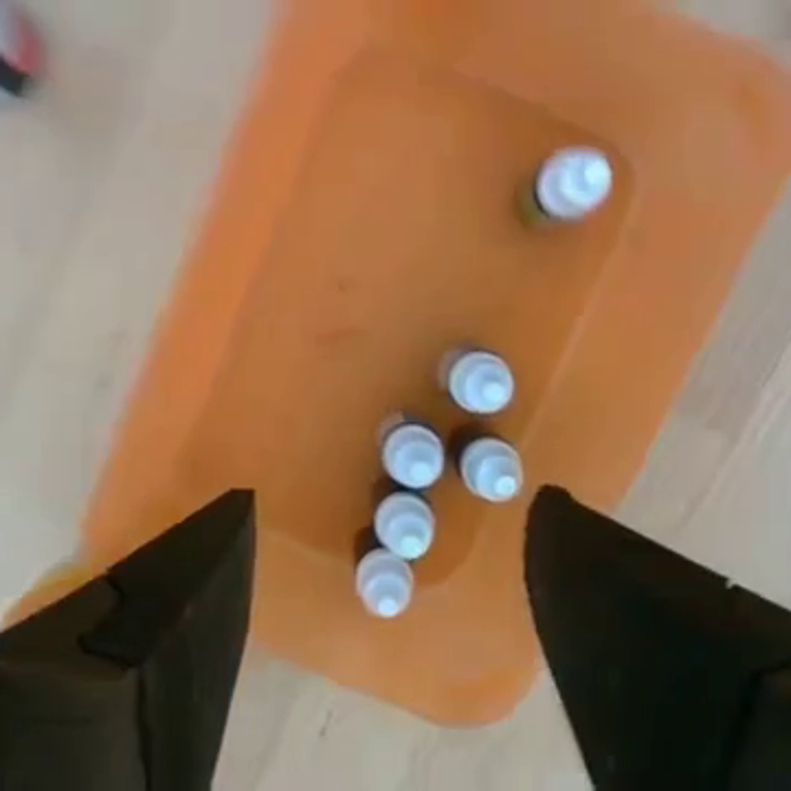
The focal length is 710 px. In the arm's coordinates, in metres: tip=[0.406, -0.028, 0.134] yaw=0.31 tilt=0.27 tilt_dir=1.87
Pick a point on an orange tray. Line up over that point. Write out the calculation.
Orange tray: pixel (370, 262)
Spot straight below the gripper: (338, 426)
Offset right in the image ≈ 0.010 m
Offset up in the image ≈ 0.055 m
Image right, in the arm's axes = (cos(yaw), sin(yaw)) = (cos(0.31), sin(0.31)) = (0.952, 0.305)
Image up, in the arm's axes = (-sin(yaw), cos(yaw)) = (-0.305, 0.952)
Move = offset right × image right + offset up × image up = 0.010 × (0.952, 0.305) + 0.055 × (-0.305, 0.952) = (-0.007, 0.055) m
New position = tip + move = (0.406, -0.028) + (-0.007, 0.055) = (0.399, 0.027) m
Distance to move = √((-0.007)² + 0.055²) = 0.055 m
Lined up already (within 0.02 m)? 0.055 ≥ 0.02, so no
